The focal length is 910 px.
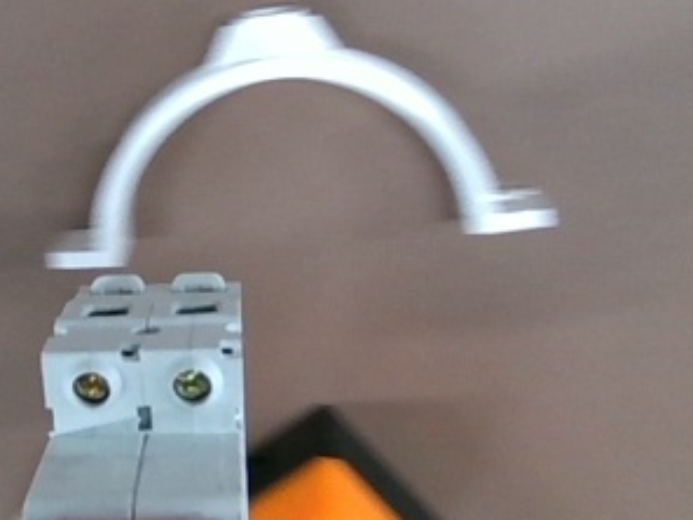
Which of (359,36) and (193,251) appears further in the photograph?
(193,251)

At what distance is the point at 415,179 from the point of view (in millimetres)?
293

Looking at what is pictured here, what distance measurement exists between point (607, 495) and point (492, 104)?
0.158m

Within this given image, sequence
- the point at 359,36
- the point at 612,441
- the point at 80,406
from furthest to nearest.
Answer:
the point at 612,441
the point at 359,36
the point at 80,406

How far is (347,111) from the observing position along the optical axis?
0.924 ft

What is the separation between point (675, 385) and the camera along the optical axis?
0.332m

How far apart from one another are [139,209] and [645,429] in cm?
19.4

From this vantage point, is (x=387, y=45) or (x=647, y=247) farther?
(x=647, y=247)

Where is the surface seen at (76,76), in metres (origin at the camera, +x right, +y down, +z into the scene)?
(-0.084, -0.057, 0.270)

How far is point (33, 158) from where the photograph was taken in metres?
0.280

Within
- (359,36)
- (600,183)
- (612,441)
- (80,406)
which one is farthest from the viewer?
(612,441)

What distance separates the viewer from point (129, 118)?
27.8 cm

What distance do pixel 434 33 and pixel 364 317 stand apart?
9.7cm

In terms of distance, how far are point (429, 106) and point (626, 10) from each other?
0.063 m

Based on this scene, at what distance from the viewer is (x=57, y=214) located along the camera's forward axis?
289 millimetres

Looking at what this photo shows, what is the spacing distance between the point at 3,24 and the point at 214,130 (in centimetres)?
7.2

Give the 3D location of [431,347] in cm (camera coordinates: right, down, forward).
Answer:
(2.8, 3.0, 32.0)

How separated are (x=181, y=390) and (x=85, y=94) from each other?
0.146m

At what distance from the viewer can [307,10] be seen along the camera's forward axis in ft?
0.878

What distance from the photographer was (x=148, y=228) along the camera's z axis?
29.4cm

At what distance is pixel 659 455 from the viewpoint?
345 millimetres

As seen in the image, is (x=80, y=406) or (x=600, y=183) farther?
(x=600, y=183)

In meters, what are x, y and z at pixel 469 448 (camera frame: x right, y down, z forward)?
(0.043, 0.068, 0.339)
